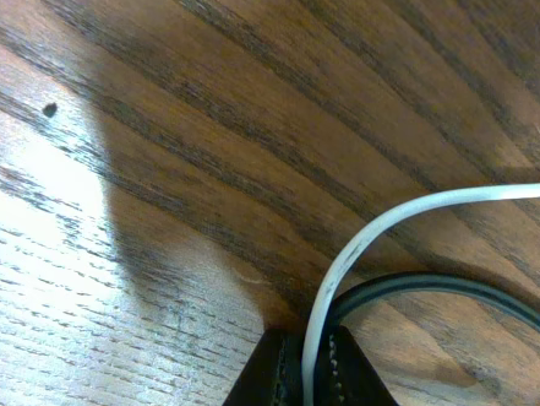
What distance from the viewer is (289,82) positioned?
0.070m

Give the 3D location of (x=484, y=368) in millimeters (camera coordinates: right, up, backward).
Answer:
(62, -48, -110)

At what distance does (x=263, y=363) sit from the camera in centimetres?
7.4

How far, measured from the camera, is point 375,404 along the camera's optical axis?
59 mm

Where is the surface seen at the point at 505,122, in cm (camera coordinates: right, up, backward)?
(4.8, 1.7, -7.7)

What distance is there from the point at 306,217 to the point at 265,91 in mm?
27

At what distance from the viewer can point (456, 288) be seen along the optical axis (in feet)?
0.306

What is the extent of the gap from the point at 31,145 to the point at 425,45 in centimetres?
7.1

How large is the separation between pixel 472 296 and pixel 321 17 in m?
0.074

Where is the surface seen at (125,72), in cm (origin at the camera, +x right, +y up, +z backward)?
(-2.3, 2.1, -6.7)

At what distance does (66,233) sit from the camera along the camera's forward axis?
7.9 cm

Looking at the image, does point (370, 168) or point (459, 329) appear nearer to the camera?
point (370, 168)

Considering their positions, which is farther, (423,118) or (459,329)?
(459,329)

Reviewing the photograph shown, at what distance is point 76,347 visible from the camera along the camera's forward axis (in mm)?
91

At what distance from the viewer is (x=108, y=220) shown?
3.08 inches

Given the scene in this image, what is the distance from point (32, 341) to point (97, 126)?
0.168 feet

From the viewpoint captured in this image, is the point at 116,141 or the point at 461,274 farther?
the point at 461,274

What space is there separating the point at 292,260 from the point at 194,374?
3.9cm

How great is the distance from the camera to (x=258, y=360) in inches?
2.98

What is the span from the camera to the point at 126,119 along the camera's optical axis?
0.070 m
